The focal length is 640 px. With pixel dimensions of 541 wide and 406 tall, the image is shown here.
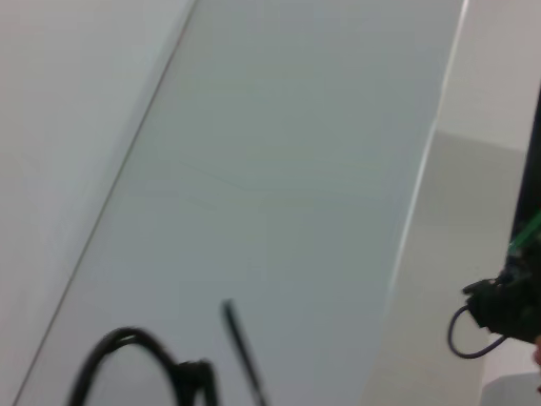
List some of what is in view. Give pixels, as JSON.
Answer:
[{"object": "black glasses", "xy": [146, 391]}]

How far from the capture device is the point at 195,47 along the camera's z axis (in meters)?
0.952

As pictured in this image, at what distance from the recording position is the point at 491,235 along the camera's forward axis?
185.5 cm

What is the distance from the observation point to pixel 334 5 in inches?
38.32

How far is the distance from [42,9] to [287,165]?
1.244 ft

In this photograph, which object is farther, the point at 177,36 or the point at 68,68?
the point at 177,36

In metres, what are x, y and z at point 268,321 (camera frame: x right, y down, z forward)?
(-0.002, 0.144, 0.782)

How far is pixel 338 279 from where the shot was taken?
2.632ft

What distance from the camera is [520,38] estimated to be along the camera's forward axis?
2132 millimetres

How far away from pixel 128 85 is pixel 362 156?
324 millimetres

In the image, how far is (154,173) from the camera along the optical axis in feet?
2.847

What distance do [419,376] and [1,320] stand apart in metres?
1.282

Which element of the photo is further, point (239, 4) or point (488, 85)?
point (488, 85)

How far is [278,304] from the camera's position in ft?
2.593

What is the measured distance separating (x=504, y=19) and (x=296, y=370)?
1782 mm

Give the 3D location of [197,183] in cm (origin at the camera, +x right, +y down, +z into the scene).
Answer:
(-9.9, -2.6, 86.0)

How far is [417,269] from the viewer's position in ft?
5.975

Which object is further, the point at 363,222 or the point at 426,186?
the point at 426,186
